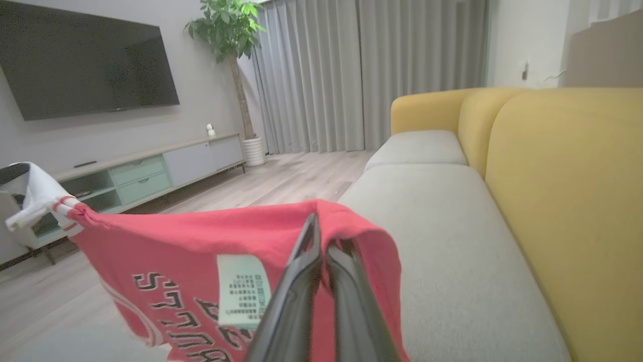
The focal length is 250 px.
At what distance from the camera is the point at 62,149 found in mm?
1735

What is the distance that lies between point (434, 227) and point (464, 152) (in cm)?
114.6

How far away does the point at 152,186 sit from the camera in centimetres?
206.4

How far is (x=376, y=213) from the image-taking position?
79.9 cm

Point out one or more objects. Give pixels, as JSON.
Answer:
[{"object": "red-and-white garment", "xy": [201, 237]}]

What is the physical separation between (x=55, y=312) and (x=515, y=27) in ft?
10.634

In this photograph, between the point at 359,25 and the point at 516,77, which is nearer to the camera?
the point at 516,77

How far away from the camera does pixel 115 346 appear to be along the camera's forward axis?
44.3cm

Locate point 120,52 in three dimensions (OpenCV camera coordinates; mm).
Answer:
(-1673, -1235, 1975)

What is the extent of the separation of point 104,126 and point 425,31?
3.403 meters

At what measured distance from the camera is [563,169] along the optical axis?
0.490 meters

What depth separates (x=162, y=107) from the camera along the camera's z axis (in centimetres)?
243.0

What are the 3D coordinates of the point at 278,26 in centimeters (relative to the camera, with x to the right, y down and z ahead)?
(-60.7, -242.4, 339.2)

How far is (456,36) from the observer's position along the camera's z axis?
2742mm

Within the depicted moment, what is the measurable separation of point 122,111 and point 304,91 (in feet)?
7.439

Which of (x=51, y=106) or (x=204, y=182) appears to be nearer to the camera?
(x=51, y=106)

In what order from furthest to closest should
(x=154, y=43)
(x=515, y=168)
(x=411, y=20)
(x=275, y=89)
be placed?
(x=275, y=89) → (x=411, y=20) → (x=154, y=43) → (x=515, y=168)

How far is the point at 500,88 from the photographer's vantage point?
1.372 m
